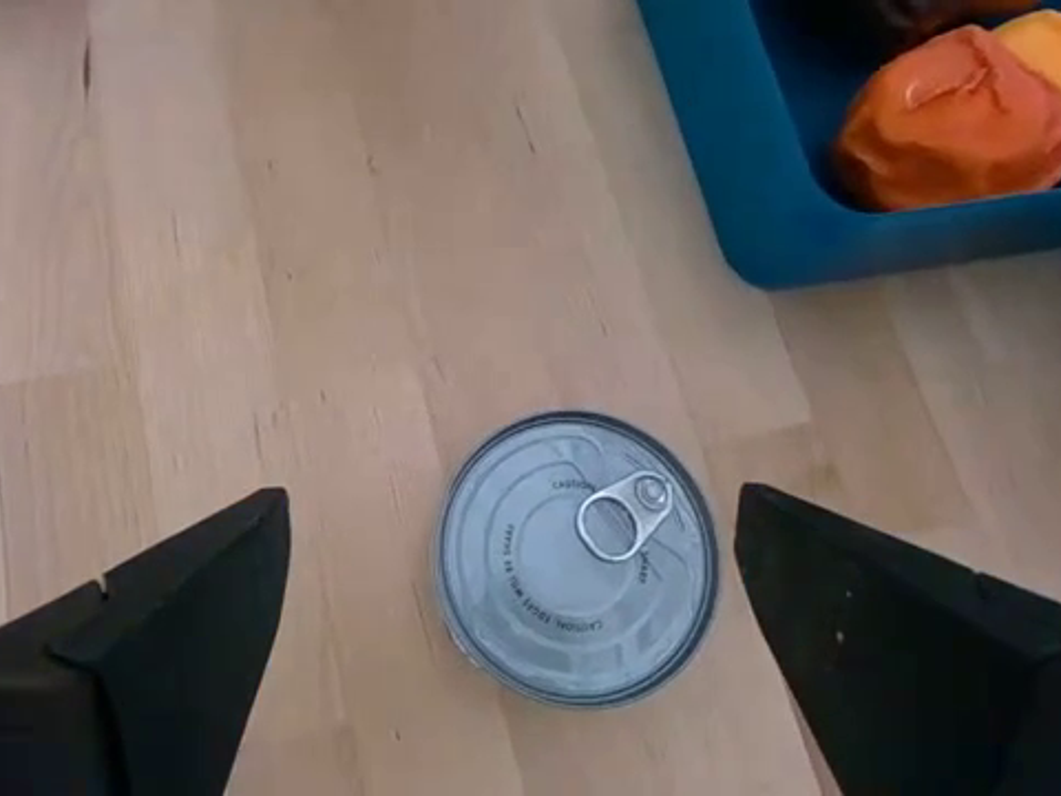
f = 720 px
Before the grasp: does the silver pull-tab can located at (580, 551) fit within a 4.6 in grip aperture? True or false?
True

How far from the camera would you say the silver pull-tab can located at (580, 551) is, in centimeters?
21.2 cm

